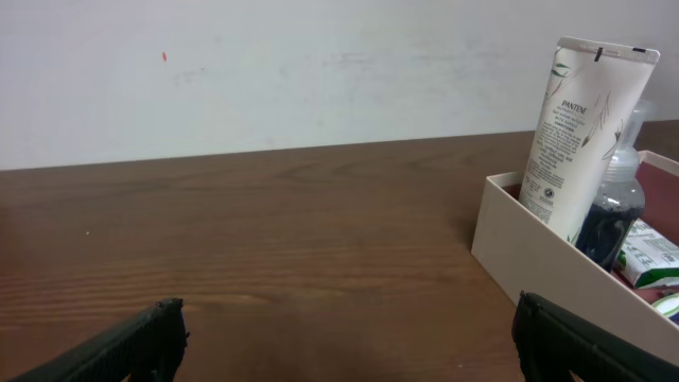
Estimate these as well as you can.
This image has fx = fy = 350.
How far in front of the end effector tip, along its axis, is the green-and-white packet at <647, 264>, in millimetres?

170mm forward.

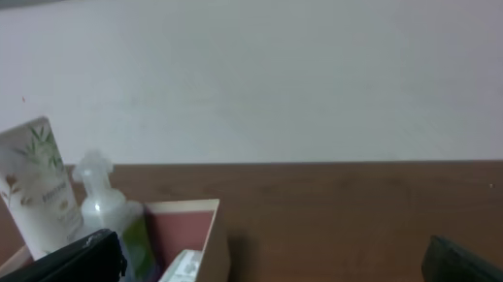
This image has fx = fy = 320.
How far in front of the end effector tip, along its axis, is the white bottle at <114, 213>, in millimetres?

176mm forward.

